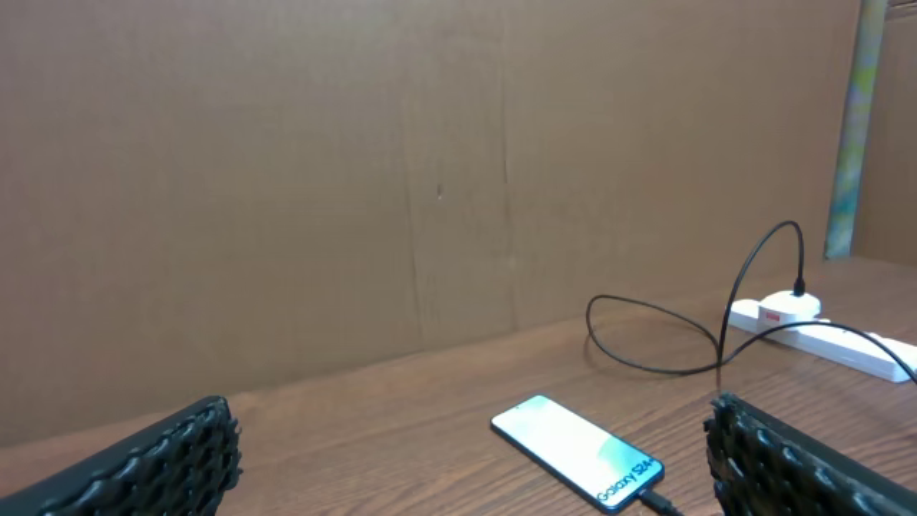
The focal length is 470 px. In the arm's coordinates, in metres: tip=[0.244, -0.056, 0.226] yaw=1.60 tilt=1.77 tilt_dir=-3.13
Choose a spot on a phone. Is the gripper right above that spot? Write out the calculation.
Phone: at (609, 472)
Going straight down, the gripper lands: below the image
Offset right in the image ≈ 0.112 m
Offset up in the image ≈ 0.253 m
Image right, in the arm's axes = (cos(yaw), sin(yaw)) = (cos(1.60), sin(1.60)) = (-0.029, 1.000)
Image up, in the arm's axes = (-sin(yaw), cos(yaw)) = (-1.000, -0.029)
Move = offset right × image right + offset up × image up = 0.112 × (-0.029, 1.000) + 0.253 × (-1.000, -0.029) = (-0.256, 0.105) m
Goal = tip + move = (0.244, -0.056) + (-0.256, 0.105) = (-0.012, 0.049) m
Distance to move = √((-0.256)² + 0.105²) = 0.277 m
Lined up (within 0.02 m)? 0.277 ≥ 0.02, so no
